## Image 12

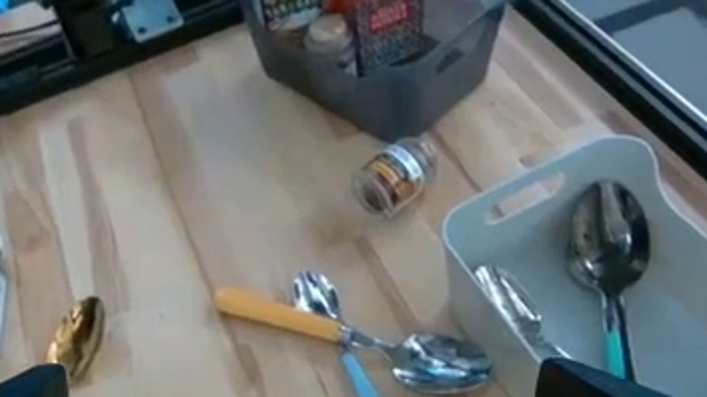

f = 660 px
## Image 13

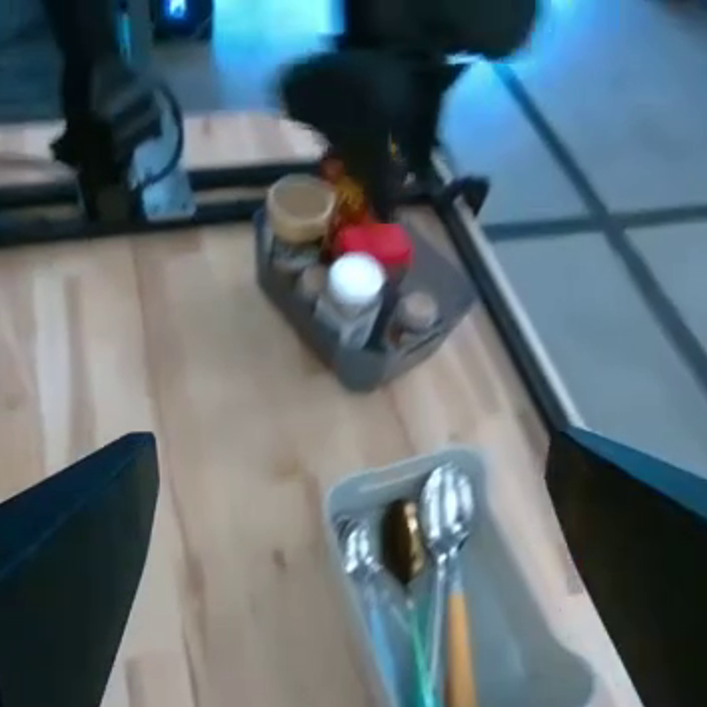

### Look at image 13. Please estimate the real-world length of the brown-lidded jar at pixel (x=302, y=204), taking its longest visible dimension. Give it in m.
I'd put the brown-lidded jar at pixel (x=302, y=204) at 0.087 m.

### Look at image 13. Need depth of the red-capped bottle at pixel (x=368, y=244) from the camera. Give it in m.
The red-capped bottle at pixel (x=368, y=244) sits about 0.597 m away.

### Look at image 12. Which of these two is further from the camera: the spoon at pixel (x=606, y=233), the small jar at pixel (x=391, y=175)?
It would be the small jar.

